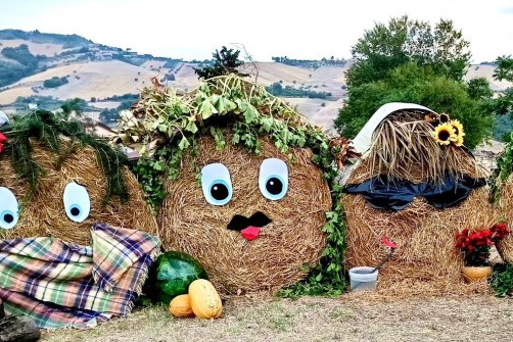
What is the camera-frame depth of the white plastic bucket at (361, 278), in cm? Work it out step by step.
Opposite edges: (348, 275), (378, 275)
True size parallel to the image plane ~ 32.8 cm
Apparent size = 378 - 348 = 30 px
Focal length ~ 600 px
Distance from the camera = focal length * true size / apparent size = 600 * 32.8 / 30 = 656.0 cm
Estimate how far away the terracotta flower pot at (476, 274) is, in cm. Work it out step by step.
Opposite edges: (461, 271), (492, 271)
True size parallel to the image plane ~ 34.7 cm
Apparent size = 492 - 461 = 31 px
Distance from the camera = focal length * true size / apparent size = 600 * 34.7 / 31 = 671.6 cm
